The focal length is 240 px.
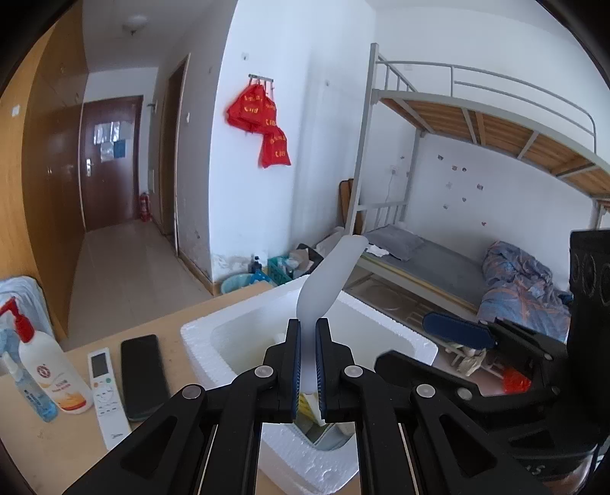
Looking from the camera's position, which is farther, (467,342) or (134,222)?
(134,222)

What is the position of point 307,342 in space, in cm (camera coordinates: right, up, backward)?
(0.1, -4.0, -11.6)

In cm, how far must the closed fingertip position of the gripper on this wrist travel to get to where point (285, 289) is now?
13.4

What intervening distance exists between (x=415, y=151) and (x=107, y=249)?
351.9 cm

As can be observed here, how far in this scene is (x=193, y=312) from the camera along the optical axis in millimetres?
430

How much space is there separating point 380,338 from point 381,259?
1.259 metres

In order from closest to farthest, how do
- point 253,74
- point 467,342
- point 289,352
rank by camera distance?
point 289,352
point 467,342
point 253,74

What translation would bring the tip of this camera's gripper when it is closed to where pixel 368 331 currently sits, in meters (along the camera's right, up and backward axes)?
(0.065, -0.034, -0.103)

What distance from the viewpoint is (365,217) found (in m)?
2.363

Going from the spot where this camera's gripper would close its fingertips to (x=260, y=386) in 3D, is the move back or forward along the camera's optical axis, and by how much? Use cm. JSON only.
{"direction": "back", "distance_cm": 5.8}

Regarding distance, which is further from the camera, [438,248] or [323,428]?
[438,248]

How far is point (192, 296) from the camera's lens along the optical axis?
1654mm

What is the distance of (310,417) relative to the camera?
0.220m

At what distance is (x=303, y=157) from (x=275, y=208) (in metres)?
0.487

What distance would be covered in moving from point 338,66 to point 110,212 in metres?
3.646

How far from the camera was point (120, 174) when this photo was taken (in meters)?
2.532

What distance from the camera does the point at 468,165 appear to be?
1551 millimetres

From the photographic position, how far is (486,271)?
4.406 feet

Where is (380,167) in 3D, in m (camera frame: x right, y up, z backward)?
(0.747, 0.987, -2.139)

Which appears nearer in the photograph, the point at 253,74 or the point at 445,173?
the point at 253,74

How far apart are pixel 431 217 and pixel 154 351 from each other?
2230 mm

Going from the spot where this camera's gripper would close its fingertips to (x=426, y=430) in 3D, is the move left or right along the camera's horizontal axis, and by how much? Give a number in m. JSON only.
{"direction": "right", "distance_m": 0.035}

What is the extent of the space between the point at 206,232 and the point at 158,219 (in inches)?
71.61

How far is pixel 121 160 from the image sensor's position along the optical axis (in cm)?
246.0

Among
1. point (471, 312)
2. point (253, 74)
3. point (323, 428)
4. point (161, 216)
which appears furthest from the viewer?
point (161, 216)

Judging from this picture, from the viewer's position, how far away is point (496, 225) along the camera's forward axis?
150.7 cm

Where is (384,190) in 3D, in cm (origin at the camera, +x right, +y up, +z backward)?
(78.2, 74.6, -218.6)
